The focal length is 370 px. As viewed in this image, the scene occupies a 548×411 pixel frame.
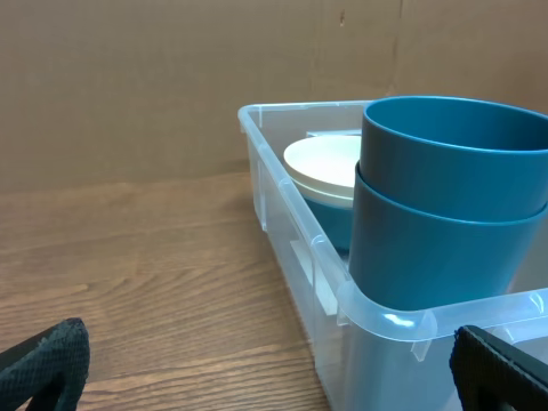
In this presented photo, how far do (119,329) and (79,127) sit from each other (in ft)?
1.12

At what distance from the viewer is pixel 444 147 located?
5.37 inches

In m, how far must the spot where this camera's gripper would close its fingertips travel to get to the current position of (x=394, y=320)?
0.09

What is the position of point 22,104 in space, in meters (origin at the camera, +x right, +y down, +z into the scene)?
(-0.346, -0.139, 0.504)

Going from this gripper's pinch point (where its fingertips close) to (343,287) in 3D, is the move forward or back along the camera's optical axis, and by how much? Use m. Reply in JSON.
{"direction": "forward", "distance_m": 0.086}

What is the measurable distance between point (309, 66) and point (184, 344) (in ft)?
1.48

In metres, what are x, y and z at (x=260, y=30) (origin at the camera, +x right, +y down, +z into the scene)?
(-0.019, -0.255, 0.538)

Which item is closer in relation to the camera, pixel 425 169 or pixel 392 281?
pixel 425 169

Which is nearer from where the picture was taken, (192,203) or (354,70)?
(192,203)

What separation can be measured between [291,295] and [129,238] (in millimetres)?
218

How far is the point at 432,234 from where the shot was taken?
15.8cm

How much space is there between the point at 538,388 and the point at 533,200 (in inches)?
4.11

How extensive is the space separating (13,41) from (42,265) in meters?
0.29

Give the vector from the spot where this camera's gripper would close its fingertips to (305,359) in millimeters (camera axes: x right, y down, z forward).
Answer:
(26, 91, 205)

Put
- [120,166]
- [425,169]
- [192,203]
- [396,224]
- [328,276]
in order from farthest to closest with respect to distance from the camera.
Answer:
[120,166] > [192,203] > [328,276] > [396,224] > [425,169]

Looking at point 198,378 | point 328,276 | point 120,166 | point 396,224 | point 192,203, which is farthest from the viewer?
point 120,166

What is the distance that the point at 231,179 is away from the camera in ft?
1.99

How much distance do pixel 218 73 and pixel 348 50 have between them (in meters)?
0.21

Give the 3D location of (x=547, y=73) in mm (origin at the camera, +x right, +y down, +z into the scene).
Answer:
(524, -252, 704)

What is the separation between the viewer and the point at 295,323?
1.092 ft

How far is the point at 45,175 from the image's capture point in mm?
557

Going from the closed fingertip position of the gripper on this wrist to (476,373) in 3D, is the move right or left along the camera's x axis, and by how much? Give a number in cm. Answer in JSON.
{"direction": "right", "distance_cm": 4.8}

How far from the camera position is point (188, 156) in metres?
0.60

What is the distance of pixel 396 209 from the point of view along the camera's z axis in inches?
6.37

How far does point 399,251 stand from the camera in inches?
6.79

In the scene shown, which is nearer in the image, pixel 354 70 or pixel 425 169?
pixel 425 169

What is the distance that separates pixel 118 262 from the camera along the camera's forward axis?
0.41 meters
